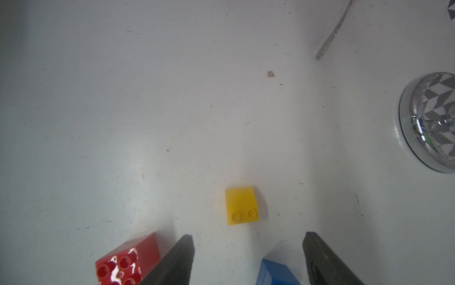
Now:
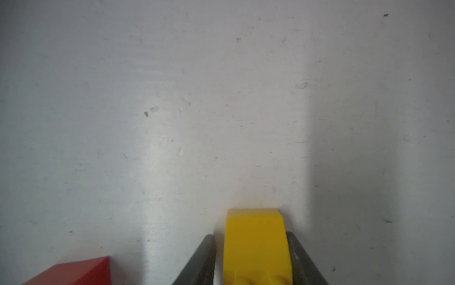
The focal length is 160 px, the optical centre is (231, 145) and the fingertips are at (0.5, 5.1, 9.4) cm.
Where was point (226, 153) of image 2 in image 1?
[212, 164]
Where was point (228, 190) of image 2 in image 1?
[216, 183]
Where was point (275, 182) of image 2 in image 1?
[240, 174]
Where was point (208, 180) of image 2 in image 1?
[205, 179]
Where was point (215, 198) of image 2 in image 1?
[210, 188]
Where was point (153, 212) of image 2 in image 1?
[177, 202]
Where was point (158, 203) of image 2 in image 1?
[179, 197]
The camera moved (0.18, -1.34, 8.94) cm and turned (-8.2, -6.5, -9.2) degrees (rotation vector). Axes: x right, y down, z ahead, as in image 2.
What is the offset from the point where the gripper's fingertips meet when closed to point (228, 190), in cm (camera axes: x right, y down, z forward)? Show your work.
Same point in image 1: (216, 183)
Lens distortion: small
Corrected for the turn = (216, 183) rotated by (8.2, 6.5, 9.2) degrees = (230, 158)
Disparity in y = 158 - 190 = -32 px
Pixels from centre = 158 - 145 = 13 px
Depth = (focal length · move down - pixels from centre · move ahead) / disparity = (160 · (-1.34) - 13 · 8.94) / (-32) = (-214.4 - 116.22) / (-32) = -330.62 / (-32) = 10.3 cm
Right of the camera ≈ -0.2 cm
Down from the camera ≈ 2.7 cm
Offset = (right, down, depth) - fingertips = (-0.2, 2.7, 10.3) - (0.5, 5.1, 9.4) = (-0.7, -2.4, 0.9) cm
Is that point where the fingertips would close? no
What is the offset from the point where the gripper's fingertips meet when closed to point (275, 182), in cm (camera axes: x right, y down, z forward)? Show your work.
Same point in image 1: (240, 174)
Lens distortion: small
Corrected for the turn = (240, 174) rotated by (8.2, 6.5, 9.2) degrees = (255, 154)
Disparity in y = 154 - 182 = -28 px
Pixels from centre = 154 - 145 = 9 px
Depth = (focal length · move down - pixels from centre · move ahead) / disparity = (160 · (-1.34) - 9 · 8.94) / (-28) = (-214.4 - 80.46) / (-28) = -294.86 / (-28) = 10.5 cm
Right of the camera = (x - centre x) · depth / focal length = (275 - 231) · 10.5 / 160 = 2.9 cm
Down from the camera = (y - centre y) · depth / focal length = (182 - 145) · 10.5 / 160 = 2.4 cm
Offset = (right, down, depth) - fingertips = (2.9, 2.4, 10.5) - (0.5, 5.1, 9.4) = (2.4, -2.7, 1.1) cm
Is that point where the fingertips would close? no
